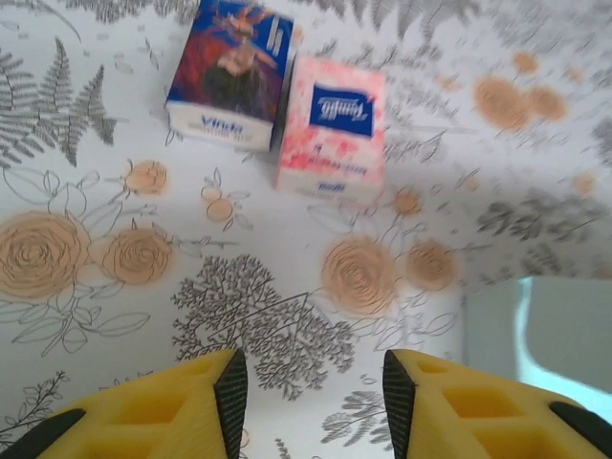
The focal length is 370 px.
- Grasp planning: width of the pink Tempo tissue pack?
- 2.0 in.
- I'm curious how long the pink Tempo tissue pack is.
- 2.9 in.
